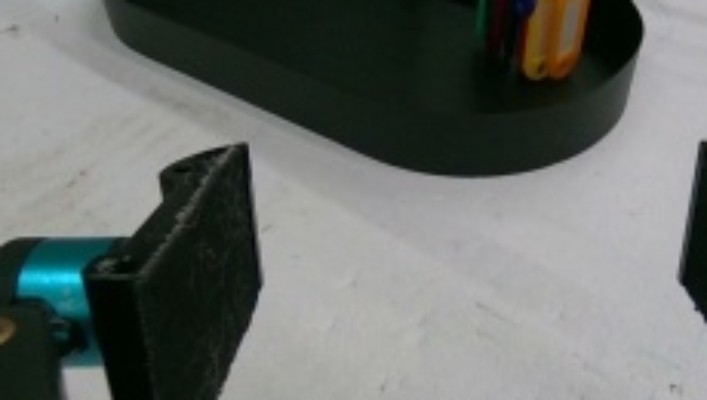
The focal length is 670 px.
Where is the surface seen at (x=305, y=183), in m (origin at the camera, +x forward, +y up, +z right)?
(0.267, 0.007, -0.018)

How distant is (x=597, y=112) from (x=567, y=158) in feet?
0.071

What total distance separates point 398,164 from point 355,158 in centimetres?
1.9

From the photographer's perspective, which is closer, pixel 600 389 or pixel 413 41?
pixel 600 389

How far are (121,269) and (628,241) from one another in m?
0.198

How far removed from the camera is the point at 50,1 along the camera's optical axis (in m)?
0.402

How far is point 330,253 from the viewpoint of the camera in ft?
0.782

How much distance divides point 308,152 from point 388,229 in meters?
0.057

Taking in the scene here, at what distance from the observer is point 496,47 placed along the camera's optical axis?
30.9cm

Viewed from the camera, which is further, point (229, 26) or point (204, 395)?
point (229, 26)

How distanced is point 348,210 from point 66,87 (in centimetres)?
16.5

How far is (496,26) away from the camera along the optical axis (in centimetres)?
29.8

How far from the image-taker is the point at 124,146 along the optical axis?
294 mm

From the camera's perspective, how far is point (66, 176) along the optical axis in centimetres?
28.0

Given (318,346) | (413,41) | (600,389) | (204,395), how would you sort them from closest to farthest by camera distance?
1. (204,395)
2. (600,389)
3. (318,346)
4. (413,41)

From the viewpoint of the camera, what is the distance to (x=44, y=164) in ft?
0.946

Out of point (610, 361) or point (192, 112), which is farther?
point (192, 112)

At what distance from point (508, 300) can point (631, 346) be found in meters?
0.041

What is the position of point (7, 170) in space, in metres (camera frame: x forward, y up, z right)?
(0.286, 0.012, -0.140)

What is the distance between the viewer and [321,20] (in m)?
0.364

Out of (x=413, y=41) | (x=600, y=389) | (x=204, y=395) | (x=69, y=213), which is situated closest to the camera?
(x=204, y=395)

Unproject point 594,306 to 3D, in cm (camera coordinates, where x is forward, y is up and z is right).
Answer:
(21.1, -3.5, 7.9)

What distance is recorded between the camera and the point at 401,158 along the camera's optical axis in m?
0.266
